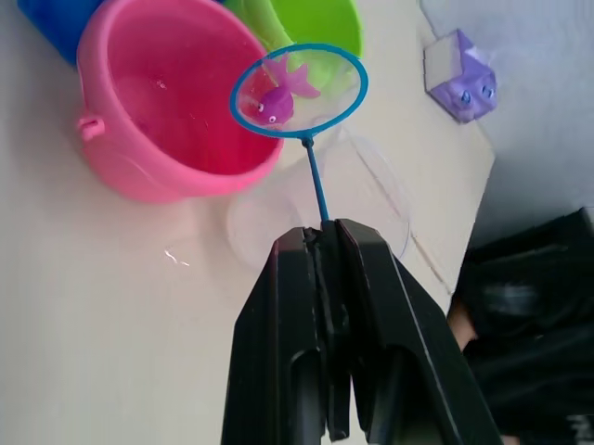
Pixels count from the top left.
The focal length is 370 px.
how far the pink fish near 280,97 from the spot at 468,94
0.538 metres
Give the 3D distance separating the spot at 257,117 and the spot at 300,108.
0.027 metres
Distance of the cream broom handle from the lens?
I can't find the cream broom handle in this picture.
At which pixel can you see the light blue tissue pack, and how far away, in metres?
No light blue tissue pack in view, so I can't say.
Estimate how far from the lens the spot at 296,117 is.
0.198 metres
